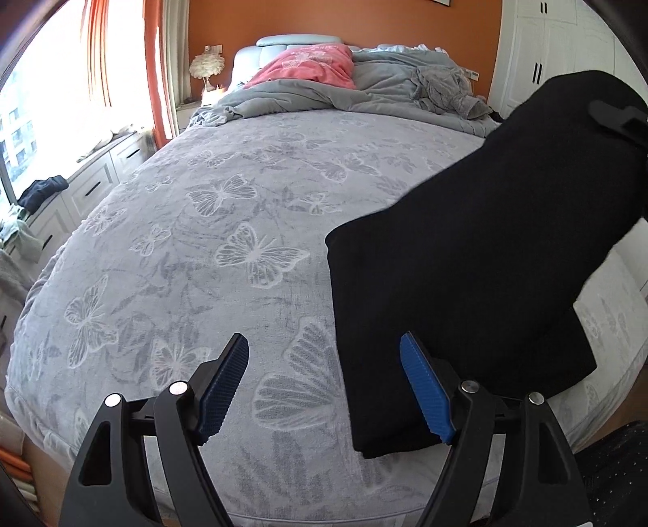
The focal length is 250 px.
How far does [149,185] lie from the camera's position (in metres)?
0.43

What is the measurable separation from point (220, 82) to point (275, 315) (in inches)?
85.59

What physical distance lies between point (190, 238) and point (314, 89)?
3.150ft

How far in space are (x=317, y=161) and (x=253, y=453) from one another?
0.52m

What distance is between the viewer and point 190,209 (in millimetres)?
362

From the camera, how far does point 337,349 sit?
207 millimetres

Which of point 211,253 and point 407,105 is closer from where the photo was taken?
point 211,253

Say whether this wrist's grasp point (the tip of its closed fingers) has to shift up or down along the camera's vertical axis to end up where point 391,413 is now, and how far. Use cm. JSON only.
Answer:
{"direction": "down", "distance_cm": 5.2}

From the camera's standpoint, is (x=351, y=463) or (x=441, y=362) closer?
(x=441, y=362)

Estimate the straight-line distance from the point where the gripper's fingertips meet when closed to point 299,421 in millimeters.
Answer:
97

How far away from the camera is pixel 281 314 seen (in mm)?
245

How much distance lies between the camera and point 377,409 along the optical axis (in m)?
0.14

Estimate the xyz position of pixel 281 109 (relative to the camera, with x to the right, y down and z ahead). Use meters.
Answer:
(-0.183, -0.678, 0.877)

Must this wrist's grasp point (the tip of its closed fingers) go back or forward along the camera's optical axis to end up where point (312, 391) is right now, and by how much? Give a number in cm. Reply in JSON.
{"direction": "forward", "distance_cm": 6.3}

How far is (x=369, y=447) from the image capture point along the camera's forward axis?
0.14m

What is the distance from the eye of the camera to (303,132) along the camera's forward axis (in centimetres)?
68.0

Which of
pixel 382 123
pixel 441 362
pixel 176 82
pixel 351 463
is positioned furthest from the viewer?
pixel 176 82

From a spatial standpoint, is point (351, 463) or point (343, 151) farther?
point (343, 151)

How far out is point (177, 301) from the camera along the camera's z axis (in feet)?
0.79

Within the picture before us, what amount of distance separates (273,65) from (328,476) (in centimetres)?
158.7

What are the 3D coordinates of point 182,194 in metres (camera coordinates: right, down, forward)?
(-0.268, -0.146, 0.398)

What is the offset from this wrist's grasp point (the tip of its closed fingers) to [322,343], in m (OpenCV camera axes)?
(-0.003, 0.030, 0.096)

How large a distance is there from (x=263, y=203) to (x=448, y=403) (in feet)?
1.22

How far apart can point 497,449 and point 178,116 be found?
2.27 m

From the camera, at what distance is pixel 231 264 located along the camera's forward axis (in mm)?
286

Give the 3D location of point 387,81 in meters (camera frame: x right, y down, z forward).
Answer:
(0.357, -1.104, 1.109)

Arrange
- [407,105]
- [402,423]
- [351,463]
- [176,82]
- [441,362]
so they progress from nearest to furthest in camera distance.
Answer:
[441,362] → [402,423] → [351,463] → [407,105] → [176,82]
